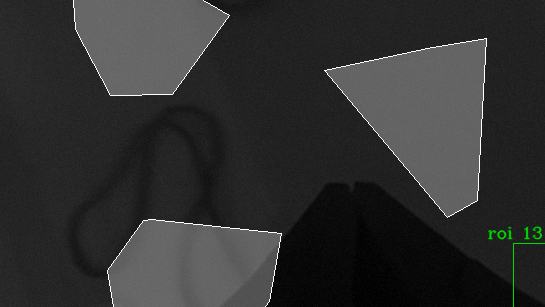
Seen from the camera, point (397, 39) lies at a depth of 17.5 cm.
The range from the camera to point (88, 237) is 23.1 cm.
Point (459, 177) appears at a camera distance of 16.8 cm.
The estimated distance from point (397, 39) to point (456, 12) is 1.9 cm.
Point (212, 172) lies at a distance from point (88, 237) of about 6.1 cm.
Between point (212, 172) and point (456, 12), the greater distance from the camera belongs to point (212, 172).
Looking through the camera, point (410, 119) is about 17.4 cm away.
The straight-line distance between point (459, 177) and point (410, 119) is 2.2 cm.
